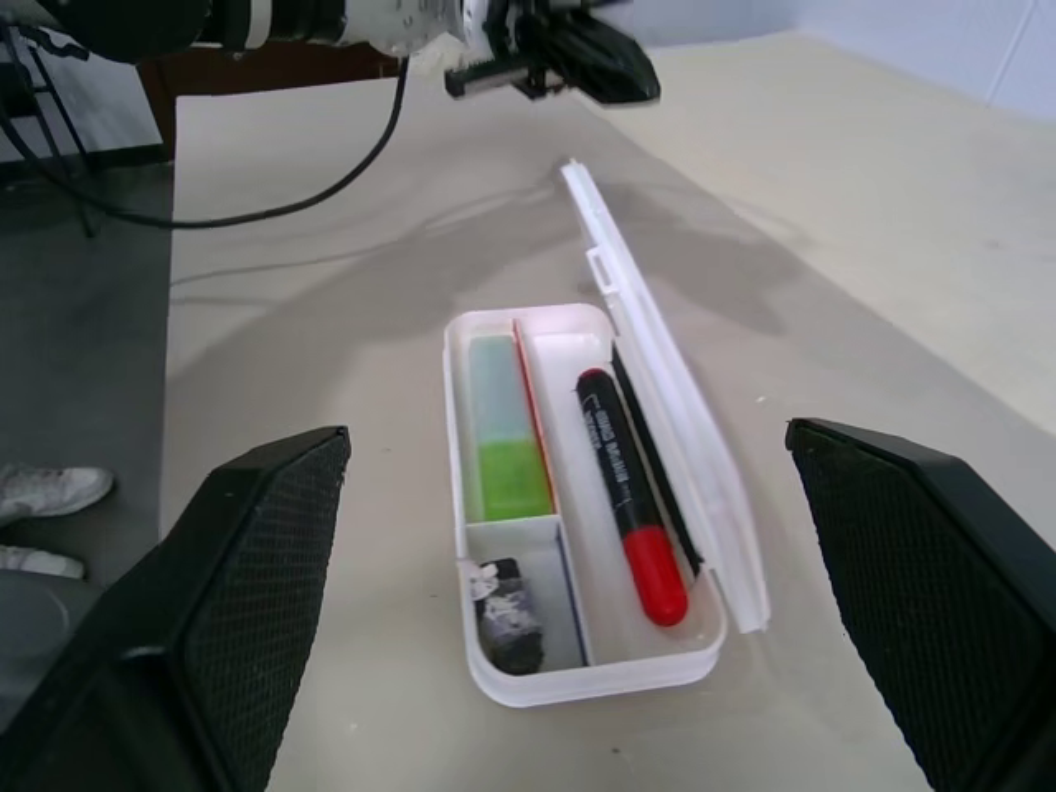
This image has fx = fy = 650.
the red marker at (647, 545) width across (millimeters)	16
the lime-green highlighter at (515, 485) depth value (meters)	0.260
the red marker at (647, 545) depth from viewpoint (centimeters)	23.1
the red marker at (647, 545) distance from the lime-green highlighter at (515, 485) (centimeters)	5.7
